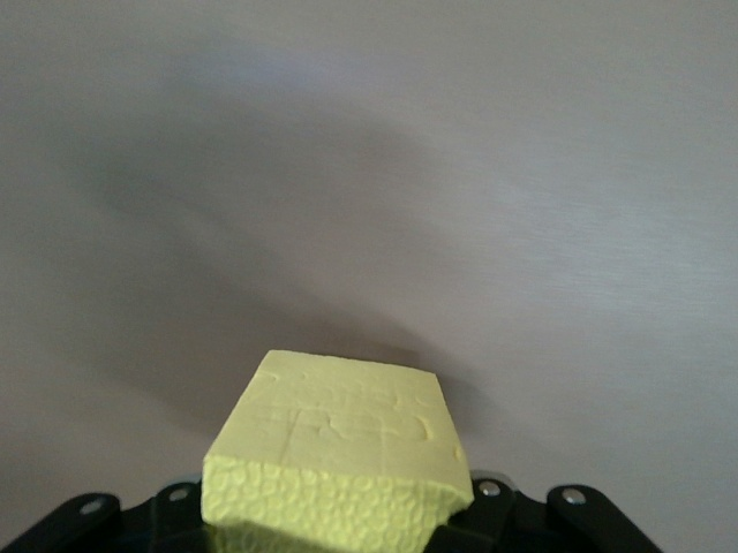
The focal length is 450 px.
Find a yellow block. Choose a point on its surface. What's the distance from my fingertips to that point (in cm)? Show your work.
Where the fingertips would meet: at (342, 440), depth ≈ 16.4 cm
Yellow block: at (337, 454), depth ≈ 10.3 cm
Forward = object depth - fingertip depth = 10.3 - 16.4 = -6.1 cm
Right of the fingertips ≈ 0.3 cm
Down from the fingertips ≈ -1.9 cm
Straight-line distance = √(forward² + right² + down²) = √((-6.1)² + 0.3² + (-1.9)²) = 6.4 cm
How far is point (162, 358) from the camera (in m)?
0.184
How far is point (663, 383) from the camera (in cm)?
16.8
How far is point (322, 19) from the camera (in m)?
0.155
